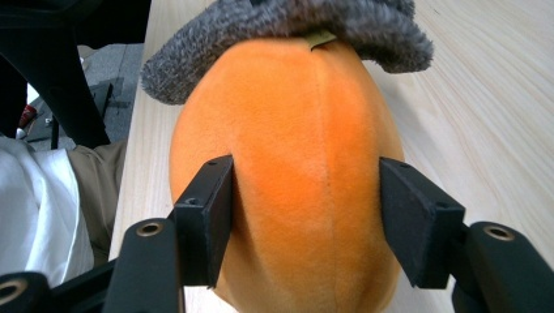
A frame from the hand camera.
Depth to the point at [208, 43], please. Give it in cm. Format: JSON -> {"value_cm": 12.6}
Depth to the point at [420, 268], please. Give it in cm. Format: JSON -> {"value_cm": 7.0}
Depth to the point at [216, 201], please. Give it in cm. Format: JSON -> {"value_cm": 7.3}
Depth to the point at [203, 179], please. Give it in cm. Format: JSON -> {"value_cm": 7.8}
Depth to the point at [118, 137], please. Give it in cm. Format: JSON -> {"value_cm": 116.5}
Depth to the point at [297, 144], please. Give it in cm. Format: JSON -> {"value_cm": 8.6}
